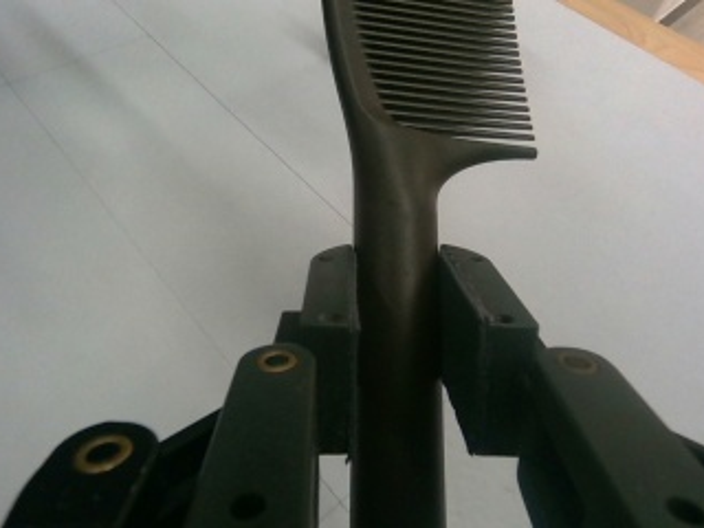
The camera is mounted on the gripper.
- Can you tell how far the surface at 555,238 is from the camera in cm?
= 26.3
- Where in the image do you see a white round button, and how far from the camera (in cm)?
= no white round button visible
- Depth-wise, which is further back, the comb at 449,75 or the surface at 636,86?
= surface at 636,86
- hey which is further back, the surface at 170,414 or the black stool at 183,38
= no black stool visible
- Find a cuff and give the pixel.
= cuff not found
